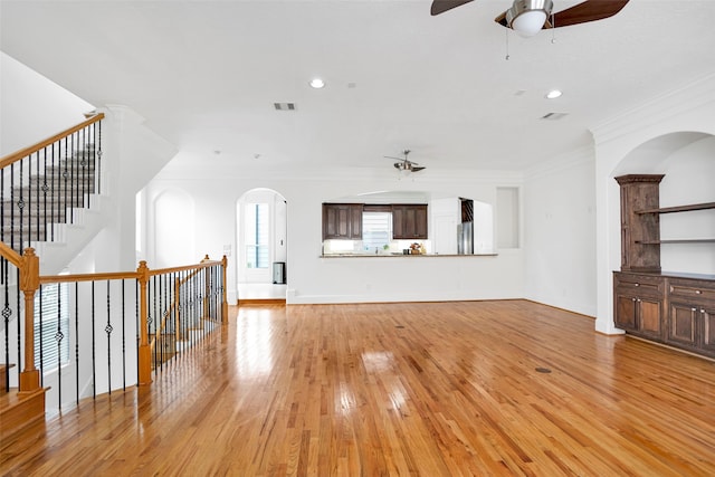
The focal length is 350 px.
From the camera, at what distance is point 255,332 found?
210 inches

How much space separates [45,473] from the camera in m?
2.01

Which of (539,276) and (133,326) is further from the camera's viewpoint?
(539,276)

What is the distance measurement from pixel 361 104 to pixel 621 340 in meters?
4.59

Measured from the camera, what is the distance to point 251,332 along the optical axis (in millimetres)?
5344

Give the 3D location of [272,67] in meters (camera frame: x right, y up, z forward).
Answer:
(-0.81, 1.61, 3.34)

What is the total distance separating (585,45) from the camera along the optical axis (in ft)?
9.82

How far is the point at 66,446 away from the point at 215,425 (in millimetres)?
889

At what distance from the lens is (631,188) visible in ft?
16.2

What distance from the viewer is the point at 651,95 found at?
407 centimetres

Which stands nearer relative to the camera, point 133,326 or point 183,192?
point 133,326

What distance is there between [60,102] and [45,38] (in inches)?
140

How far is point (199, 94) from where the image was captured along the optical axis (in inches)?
154

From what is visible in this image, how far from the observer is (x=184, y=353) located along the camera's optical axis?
14.3 ft

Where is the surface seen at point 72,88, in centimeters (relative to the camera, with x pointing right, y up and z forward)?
(-303, 159, 376)

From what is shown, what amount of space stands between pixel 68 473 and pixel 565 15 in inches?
159

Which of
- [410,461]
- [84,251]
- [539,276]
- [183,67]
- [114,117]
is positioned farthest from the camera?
[539,276]

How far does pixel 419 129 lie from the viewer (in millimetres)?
5168

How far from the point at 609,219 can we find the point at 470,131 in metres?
2.32

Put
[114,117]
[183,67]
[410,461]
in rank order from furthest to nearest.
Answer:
[114,117], [183,67], [410,461]

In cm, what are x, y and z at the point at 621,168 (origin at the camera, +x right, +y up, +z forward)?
(363, 97, 487)

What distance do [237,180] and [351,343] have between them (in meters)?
4.80

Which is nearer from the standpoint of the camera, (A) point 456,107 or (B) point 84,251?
(A) point 456,107
